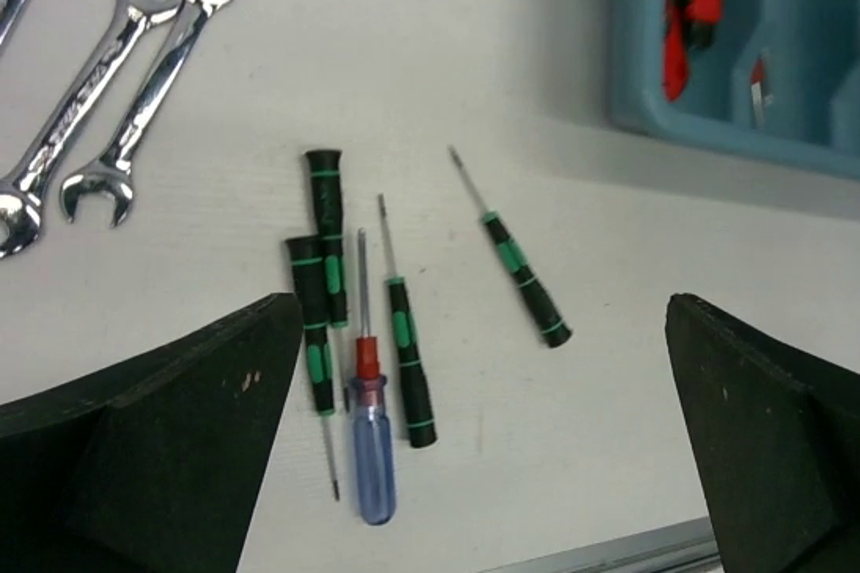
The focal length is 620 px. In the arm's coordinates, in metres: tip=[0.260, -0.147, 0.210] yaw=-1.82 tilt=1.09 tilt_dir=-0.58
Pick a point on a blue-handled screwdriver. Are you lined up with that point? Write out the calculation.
Blue-handled screwdriver: at (371, 443)
Spot straight below the gripper: (292, 308)
Gap right in the picture ≈ 0.041 m
Gap up in the picture ≈ -0.073 m
Picture right, in the arm's axes = (cos(yaw), sin(yaw)) = (cos(-1.82), sin(-1.82)) = (-0.247, -0.969)
Picture up, in the arm's axes = (-sin(yaw), cos(yaw)) = (0.969, -0.247)
Move = gap right * picture right + gap up * picture up = 0.041 * (-0.247, -0.969) + (-0.073) * (0.969, -0.247) = (-0.081, -0.022) m
New position = tip + move = (0.260, -0.147) + (-0.081, -0.022) = (0.179, -0.169) m
Length of the move = sqrt((-0.081)^2 + (-0.022)^2) = 0.084 m
Lined up (within 0.02 m)? 0.084 >= 0.02, so no
